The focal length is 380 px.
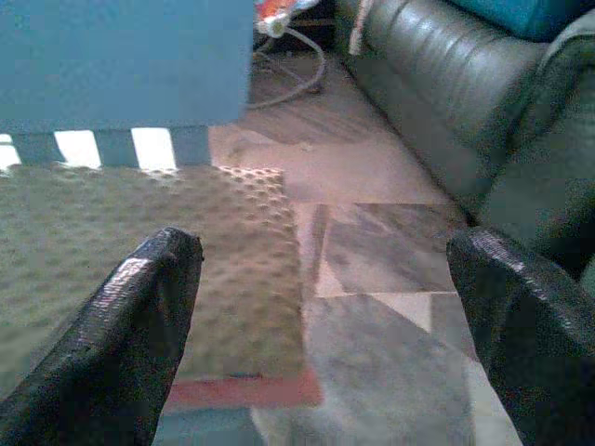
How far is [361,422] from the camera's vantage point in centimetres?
62.8

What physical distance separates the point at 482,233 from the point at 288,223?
12.01 inches

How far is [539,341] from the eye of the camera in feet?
0.220

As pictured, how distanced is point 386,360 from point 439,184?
577mm

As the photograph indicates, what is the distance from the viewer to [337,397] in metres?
0.657

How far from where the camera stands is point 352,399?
2.151 ft

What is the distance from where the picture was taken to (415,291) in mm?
826

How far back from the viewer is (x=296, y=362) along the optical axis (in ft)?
0.985

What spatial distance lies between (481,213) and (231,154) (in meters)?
0.718

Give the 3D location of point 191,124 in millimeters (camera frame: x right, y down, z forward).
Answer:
(-123, -111, 436)

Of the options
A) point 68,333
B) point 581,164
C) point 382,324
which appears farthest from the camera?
point 382,324

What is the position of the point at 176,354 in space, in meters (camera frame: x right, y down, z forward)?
(-0.027, 0.030, 0.085)

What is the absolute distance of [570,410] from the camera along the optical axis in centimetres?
6.2

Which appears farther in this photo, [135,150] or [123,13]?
[135,150]

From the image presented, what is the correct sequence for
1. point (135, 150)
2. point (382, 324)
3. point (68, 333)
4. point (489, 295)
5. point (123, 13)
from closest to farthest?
1. point (68, 333)
2. point (489, 295)
3. point (123, 13)
4. point (135, 150)
5. point (382, 324)

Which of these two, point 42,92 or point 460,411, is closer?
point 42,92

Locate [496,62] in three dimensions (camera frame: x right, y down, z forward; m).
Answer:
(0.384, -0.304, 0.726)

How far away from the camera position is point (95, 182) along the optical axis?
0.417m

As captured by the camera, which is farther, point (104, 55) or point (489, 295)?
point (104, 55)

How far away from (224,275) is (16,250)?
19.3 centimetres

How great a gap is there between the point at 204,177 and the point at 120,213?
9.8 cm

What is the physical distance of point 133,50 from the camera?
0.386m

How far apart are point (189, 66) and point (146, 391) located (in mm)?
393
